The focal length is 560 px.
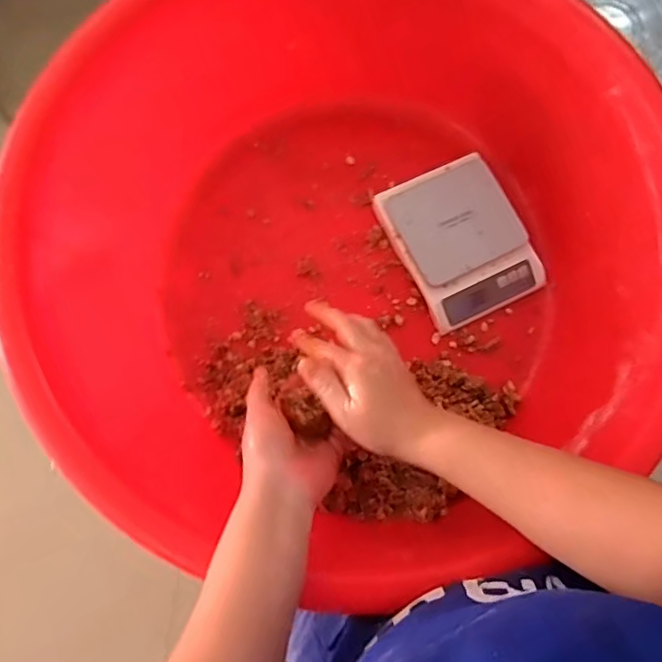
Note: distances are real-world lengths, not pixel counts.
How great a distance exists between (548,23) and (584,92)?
0.080m

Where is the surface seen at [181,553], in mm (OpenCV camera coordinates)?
(-115, 171, 441)

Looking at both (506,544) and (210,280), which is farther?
(210,280)

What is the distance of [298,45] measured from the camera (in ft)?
2.199

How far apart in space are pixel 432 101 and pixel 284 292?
11.82 inches

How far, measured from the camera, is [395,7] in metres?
0.628

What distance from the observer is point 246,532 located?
41.0cm

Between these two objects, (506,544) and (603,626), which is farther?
(506,544)

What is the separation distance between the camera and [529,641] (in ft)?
0.738

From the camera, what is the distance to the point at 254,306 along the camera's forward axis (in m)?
0.672

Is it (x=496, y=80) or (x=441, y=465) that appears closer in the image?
(x=441, y=465)

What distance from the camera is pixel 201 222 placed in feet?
2.277

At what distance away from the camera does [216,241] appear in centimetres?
68.9

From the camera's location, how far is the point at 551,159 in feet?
2.070

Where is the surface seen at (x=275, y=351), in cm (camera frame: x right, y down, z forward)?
(-6.4, 2.3, 65.4)

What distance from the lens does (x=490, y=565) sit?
435mm

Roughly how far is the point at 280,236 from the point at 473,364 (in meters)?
0.279

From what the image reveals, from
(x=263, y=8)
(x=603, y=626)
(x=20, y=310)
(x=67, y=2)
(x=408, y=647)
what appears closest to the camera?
(x=603, y=626)

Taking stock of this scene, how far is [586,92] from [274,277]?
1.311 feet

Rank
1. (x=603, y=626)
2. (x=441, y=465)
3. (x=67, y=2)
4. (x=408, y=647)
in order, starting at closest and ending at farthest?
(x=603, y=626) → (x=408, y=647) → (x=441, y=465) → (x=67, y=2)

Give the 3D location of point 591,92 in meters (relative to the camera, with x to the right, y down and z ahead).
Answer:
(0.272, -0.249, 0.564)

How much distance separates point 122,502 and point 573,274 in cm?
51.6

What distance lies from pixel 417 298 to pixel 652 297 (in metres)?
0.250
